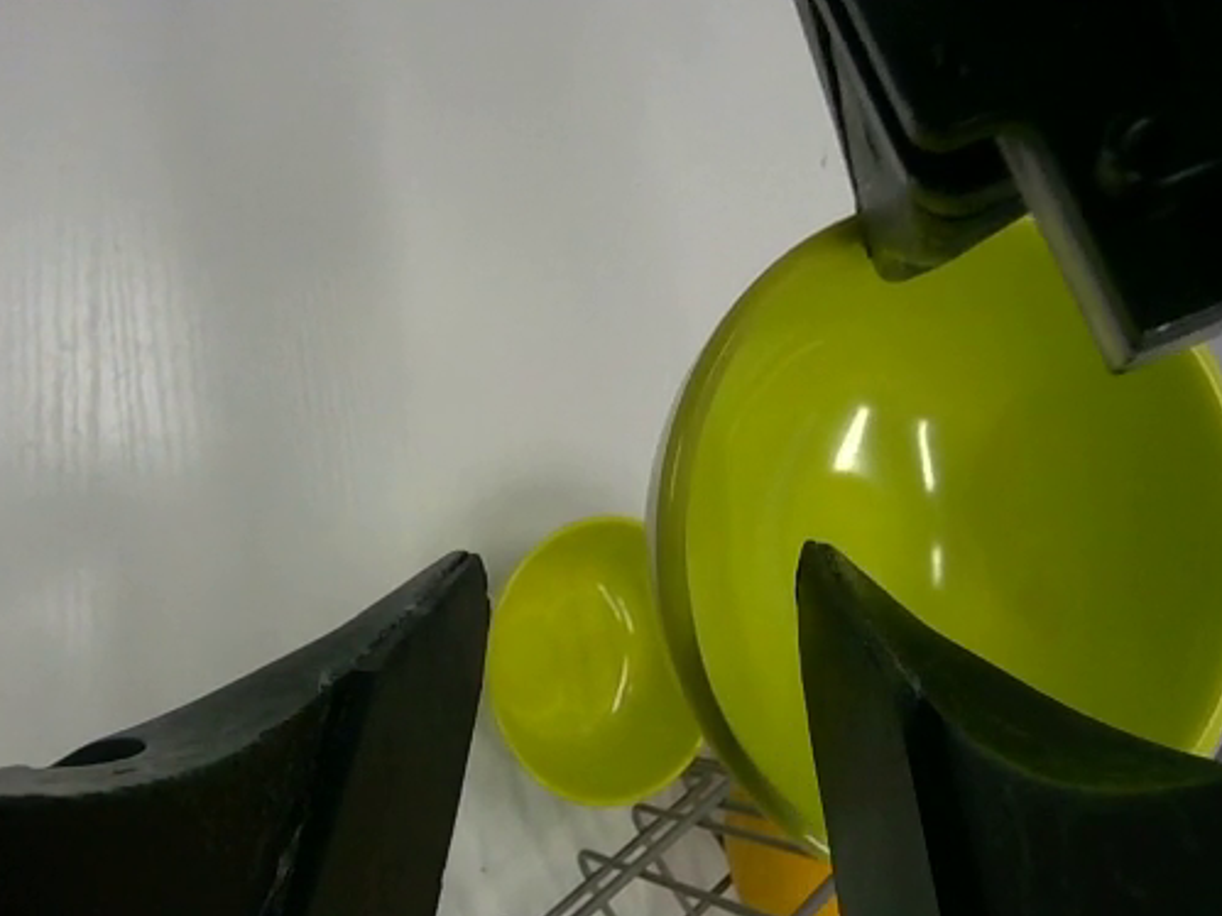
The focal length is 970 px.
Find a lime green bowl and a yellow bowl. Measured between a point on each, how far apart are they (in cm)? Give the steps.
Lime green bowl: at (934, 422), depth ≈ 18.4 cm
Yellow bowl: at (581, 679), depth ≈ 41.5 cm
Difference across the image ≈ 13.9 cm
Depth difference = 41.5 − 18.4 = 23.1 cm
Total distance = √(difference across the image² + depth difference²) = √(13.9² + 23.1²) = 27.0 cm
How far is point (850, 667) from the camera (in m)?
0.10
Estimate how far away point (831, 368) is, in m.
0.18
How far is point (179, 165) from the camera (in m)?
0.36
